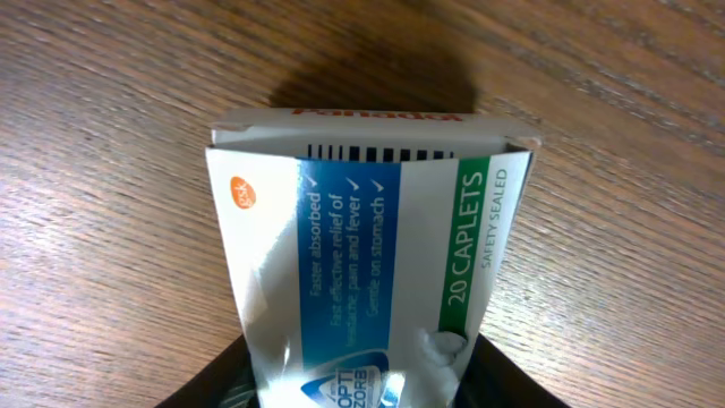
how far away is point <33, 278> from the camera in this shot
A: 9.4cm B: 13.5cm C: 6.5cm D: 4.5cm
A

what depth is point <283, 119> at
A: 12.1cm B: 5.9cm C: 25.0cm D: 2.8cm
B

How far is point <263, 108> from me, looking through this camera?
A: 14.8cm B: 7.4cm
B

